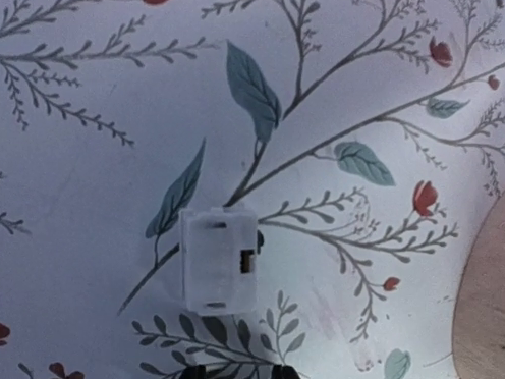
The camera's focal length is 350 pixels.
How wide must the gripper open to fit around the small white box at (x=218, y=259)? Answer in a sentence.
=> The true width of the small white box at (x=218, y=259) is 2.0 cm.
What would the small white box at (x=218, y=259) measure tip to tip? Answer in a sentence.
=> Based on the photo, the length of the small white box at (x=218, y=259) is estimated at 3.0 cm.
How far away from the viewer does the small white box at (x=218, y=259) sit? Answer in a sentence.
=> The small white box at (x=218, y=259) lies at roughly 9.3 cm from the camera.
